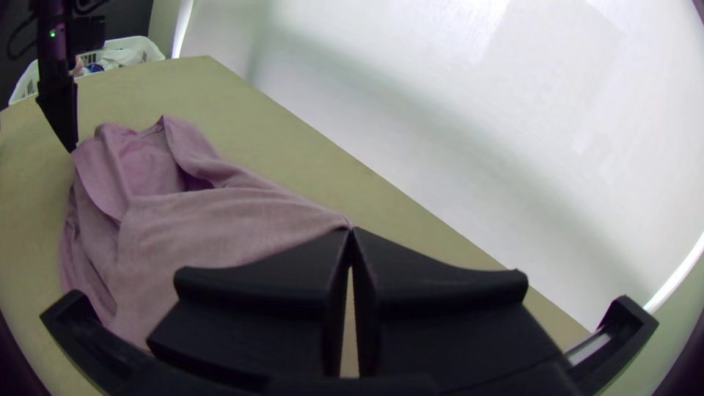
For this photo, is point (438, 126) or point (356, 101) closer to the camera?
point (438, 126)
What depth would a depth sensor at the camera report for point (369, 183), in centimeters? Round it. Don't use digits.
forty centimetres
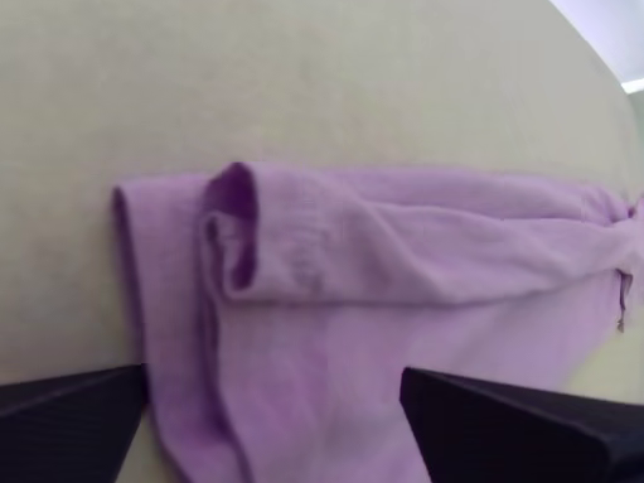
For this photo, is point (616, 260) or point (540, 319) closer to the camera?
point (540, 319)
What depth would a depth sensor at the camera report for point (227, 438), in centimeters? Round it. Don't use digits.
eleven centimetres
